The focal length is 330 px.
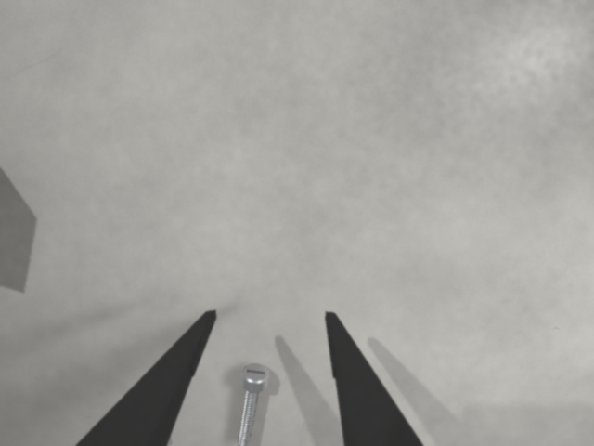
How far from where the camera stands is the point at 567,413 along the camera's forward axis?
0.212 m

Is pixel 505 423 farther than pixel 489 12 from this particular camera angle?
Yes

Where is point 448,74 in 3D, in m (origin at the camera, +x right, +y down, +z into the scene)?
(0.069, -0.067, 0.150)

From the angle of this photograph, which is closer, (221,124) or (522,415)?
(221,124)

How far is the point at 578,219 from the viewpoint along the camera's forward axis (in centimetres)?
17.2

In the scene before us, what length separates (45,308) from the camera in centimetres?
18.3

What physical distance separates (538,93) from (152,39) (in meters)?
0.176

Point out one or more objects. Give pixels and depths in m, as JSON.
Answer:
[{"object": "bolt", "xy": [252, 386], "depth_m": 0.182}]

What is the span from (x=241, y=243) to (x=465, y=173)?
118 mm

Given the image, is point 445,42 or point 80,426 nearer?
point 445,42

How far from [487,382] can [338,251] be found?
129 mm

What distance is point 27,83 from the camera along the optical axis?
5.84 inches

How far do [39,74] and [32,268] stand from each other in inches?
3.86

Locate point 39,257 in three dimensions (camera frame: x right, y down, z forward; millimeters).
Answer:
(-135, 18, 174)

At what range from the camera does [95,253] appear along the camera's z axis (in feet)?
0.569

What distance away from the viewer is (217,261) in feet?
0.577

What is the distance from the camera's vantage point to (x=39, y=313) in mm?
183

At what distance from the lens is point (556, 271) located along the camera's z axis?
18.1 centimetres
